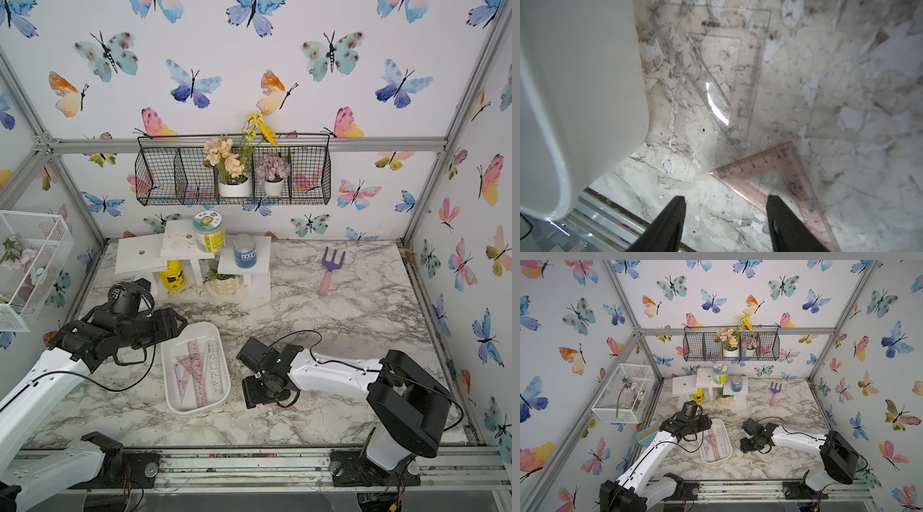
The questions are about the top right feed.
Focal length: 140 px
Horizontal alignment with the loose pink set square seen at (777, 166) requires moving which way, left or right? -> Looks like right.
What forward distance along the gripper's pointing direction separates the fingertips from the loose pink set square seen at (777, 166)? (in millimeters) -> It's 17 mm.
